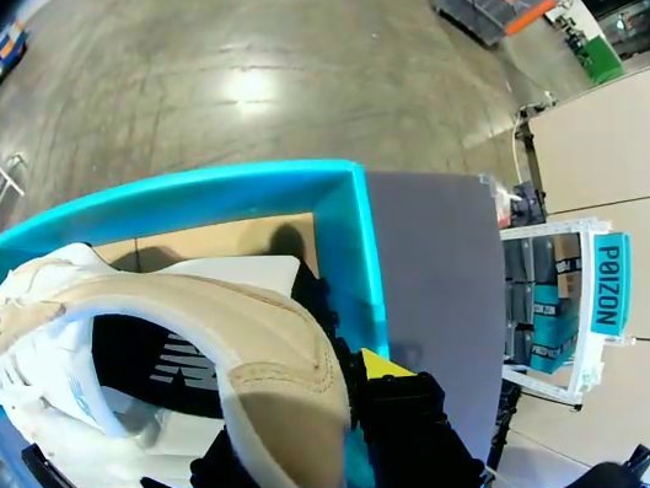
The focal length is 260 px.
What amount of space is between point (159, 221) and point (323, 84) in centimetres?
127.8

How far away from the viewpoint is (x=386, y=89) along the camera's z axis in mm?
1261

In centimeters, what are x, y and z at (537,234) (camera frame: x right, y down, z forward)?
(98.2, -5.9, 90.3)

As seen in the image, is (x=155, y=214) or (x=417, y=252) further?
(x=417, y=252)

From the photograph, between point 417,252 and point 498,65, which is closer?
point 417,252

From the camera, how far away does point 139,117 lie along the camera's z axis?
0.949m

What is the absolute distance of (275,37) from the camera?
3.718ft

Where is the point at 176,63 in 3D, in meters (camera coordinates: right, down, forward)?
(-0.839, -1.010, 0.997)

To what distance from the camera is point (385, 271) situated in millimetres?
312

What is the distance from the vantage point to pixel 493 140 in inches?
57.46

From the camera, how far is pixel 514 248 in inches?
41.51

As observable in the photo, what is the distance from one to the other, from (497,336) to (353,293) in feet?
1.140

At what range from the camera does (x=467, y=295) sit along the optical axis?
343mm

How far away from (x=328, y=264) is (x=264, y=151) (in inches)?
38.78

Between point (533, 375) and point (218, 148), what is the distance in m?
1.903

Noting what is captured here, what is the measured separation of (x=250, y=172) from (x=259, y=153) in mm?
1035

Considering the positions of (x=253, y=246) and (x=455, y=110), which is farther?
(x=455, y=110)

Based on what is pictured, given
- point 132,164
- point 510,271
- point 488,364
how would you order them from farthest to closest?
point 510,271
point 132,164
point 488,364

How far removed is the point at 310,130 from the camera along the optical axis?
1139mm

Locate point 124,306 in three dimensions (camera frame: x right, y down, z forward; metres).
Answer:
(-0.069, 0.020, 0.067)

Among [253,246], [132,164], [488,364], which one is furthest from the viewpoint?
[132,164]

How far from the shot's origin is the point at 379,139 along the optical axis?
1219 mm

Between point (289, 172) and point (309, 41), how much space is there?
5.064ft
